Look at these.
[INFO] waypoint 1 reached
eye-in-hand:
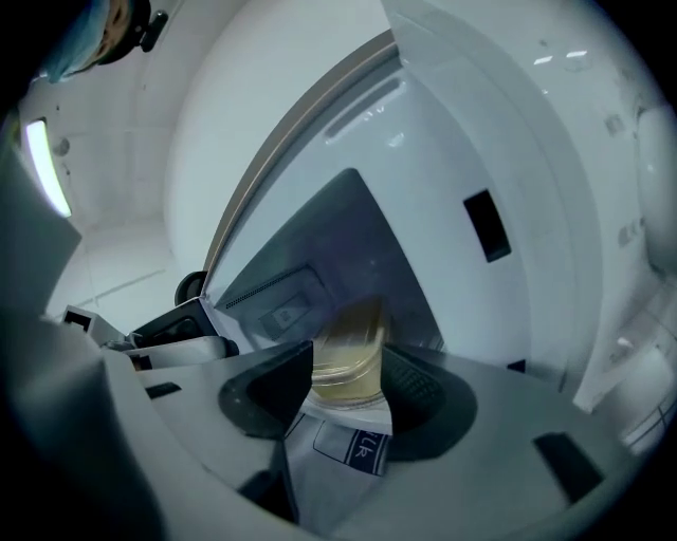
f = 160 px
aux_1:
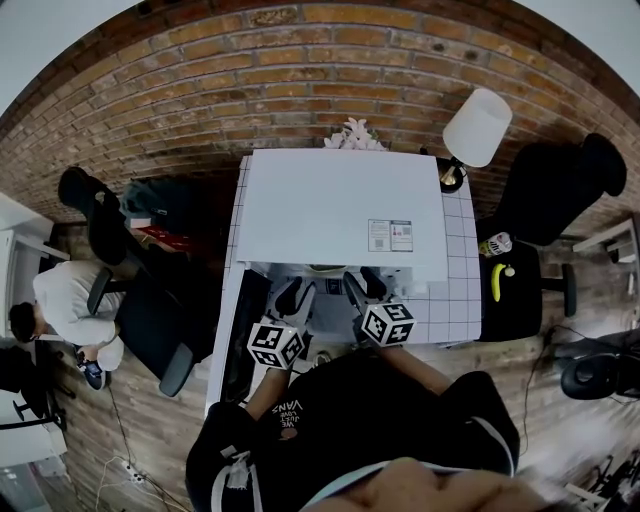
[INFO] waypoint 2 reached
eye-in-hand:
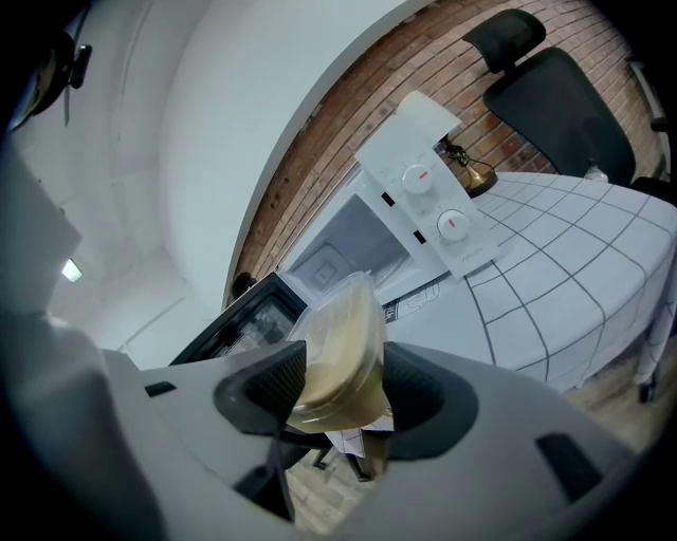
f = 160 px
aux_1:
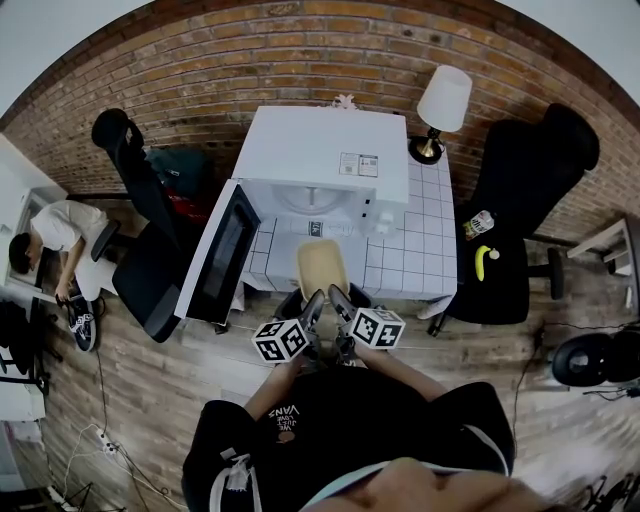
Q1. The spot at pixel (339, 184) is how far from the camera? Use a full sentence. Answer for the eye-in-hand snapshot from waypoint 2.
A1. The camera sees the spot at pixel (339, 184) at a depth of 0.249 m.

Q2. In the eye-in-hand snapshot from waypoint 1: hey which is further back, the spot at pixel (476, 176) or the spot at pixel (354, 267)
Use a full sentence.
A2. Of the spot at pixel (476, 176) and the spot at pixel (354, 267), the one farther from the camera is the spot at pixel (354, 267).

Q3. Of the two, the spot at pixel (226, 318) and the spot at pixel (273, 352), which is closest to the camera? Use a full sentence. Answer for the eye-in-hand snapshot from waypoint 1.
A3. For the spot at pixel (226, 318) versus the spot at pixel (273, 352), closer to the camera is the spot at pixel (273, 352).

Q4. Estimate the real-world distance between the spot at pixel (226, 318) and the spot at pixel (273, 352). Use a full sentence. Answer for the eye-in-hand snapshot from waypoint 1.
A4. The spot at pixel (226, 318) and the spot at pixel (273, 352) sit about 0.215 m from each other.

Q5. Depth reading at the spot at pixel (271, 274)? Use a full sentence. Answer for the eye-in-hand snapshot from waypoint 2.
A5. The camera is separated from the spot at pixel (271, 274) by 0.402 m.

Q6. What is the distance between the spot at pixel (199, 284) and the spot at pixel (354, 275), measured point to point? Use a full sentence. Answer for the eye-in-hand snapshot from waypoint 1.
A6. The real-world distance between the spot at pixel (199, 284) and the spot at pixel (354, 275) is approximately 0.584 m.

